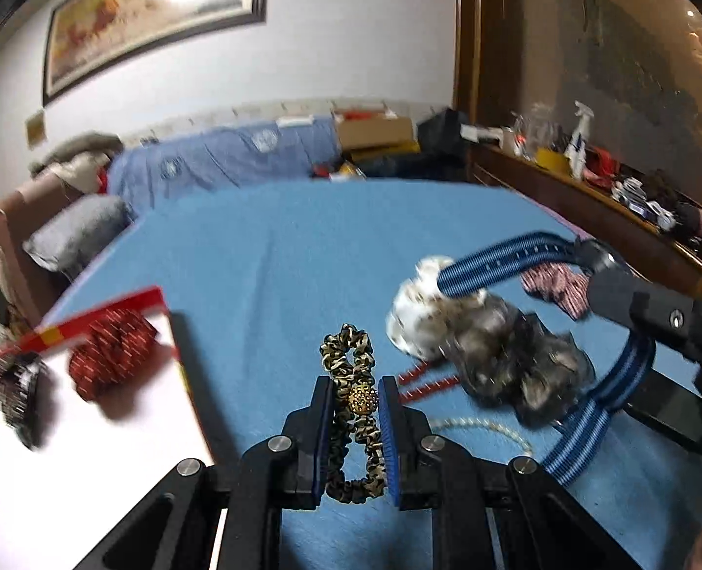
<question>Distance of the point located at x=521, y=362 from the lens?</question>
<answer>about 168 mm</answer>
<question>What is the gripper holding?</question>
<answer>A beaded loop with a gold-coloured round bead</answer>
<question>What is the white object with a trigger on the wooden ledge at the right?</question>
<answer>A spray bottle</answer>
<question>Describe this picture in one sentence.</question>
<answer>A gripper works over a blue-covered surface with scrunchies and other accessories on it and a red-edged white tray to the left, in a room with a framed picture on the wall.</answer>
